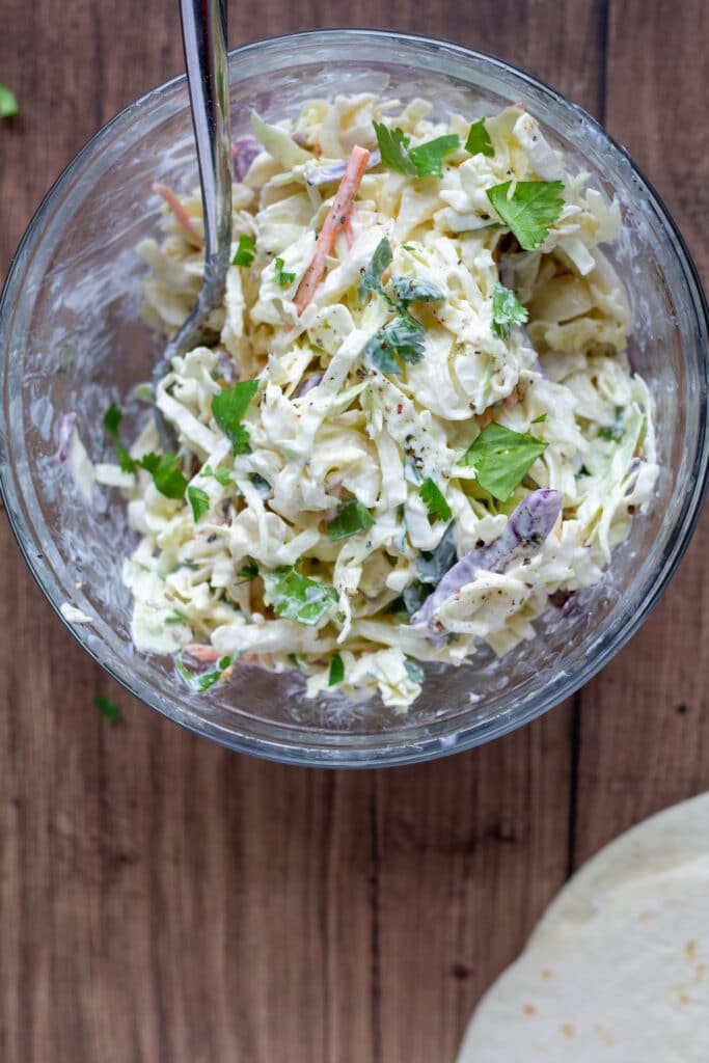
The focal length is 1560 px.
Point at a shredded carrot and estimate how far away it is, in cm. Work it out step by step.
Pixel: (331, 225)
Edges: (298, 310), (363, 148)
Size in the image = √((363 − 298)² + (310 − 148)²) = 175 px
Actual size ≈ 4.6 cm
Distance = focal length × actual size ÷ size in the image = 1560 × 4.6 ÷ 175 = 41.0 cm
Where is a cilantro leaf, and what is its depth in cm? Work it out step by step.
Pixel: (412, 156)
Edges: (379, 144), (458, 146)
Size in the image = √((458 − 379)² + (146 − 144)²) = 79 px
Actual size ≈ 2.1 cm
Distance = focal length × actual size ÷ size in the image = 1560 × 2.1 ÷ 79 = 41.5 cm
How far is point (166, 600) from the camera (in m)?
0.439
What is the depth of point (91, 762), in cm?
51.2
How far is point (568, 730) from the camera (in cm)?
50.1
